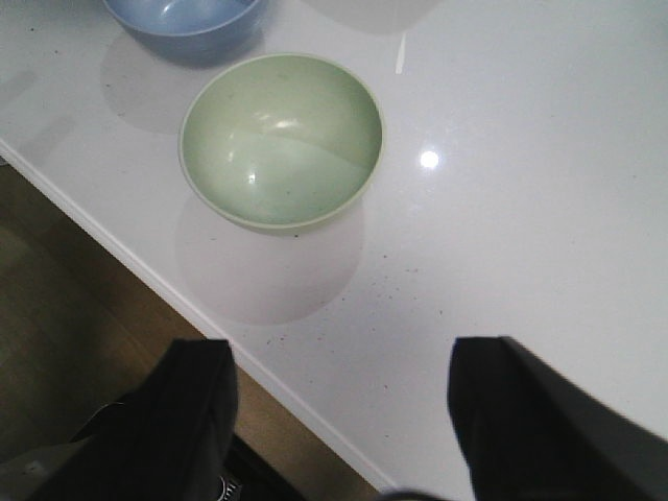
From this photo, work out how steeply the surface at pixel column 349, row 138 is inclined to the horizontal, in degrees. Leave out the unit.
54
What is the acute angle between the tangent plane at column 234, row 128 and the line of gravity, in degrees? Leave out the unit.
28
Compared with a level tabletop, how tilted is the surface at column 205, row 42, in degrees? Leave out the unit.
74
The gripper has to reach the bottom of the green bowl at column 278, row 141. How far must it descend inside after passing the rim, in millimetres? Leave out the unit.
53
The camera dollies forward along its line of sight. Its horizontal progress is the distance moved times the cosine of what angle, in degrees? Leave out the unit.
69
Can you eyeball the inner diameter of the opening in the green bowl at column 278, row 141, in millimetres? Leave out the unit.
123
